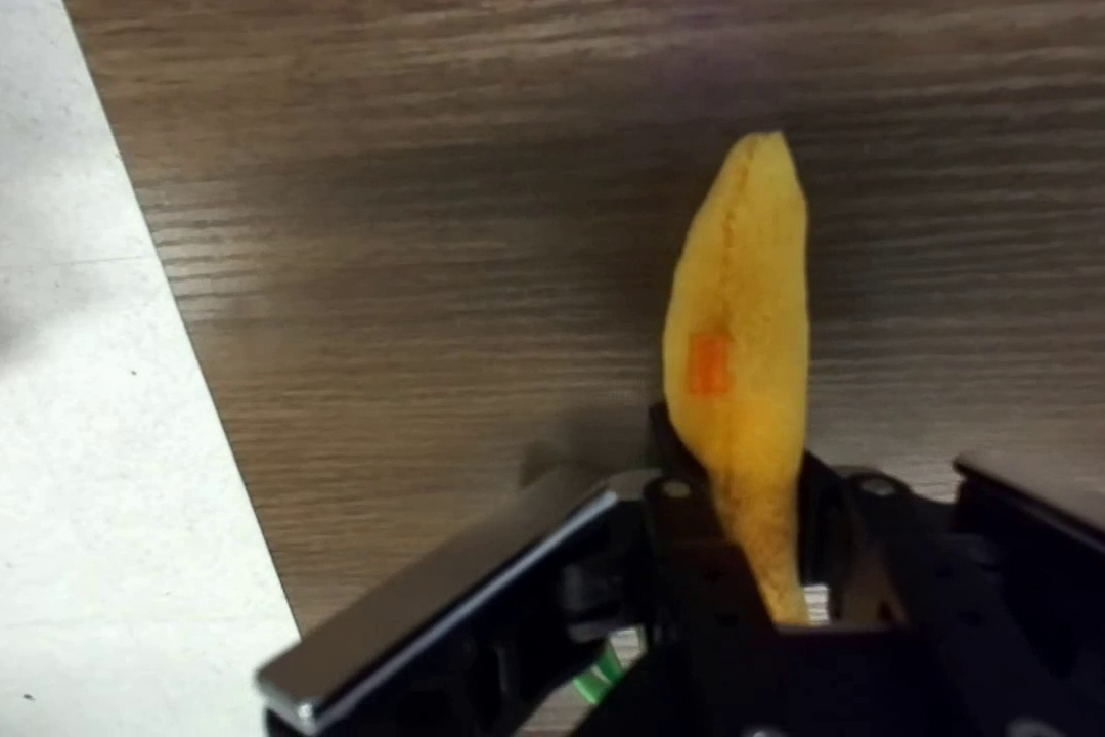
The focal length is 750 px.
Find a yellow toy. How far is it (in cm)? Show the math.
Pixel: (739, 305)
Opposite edges: (664, 378), (807, 378)
Size in pixels = 807 - 664 = 143 px
Real size: about 2.7 cm
Distance from the camera = focal length * real size / size in pixels = 750 * 2.7 / 143 = 14.2 cm
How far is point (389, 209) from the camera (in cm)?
15.3
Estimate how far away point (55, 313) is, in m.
1.00
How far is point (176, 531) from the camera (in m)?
1.16
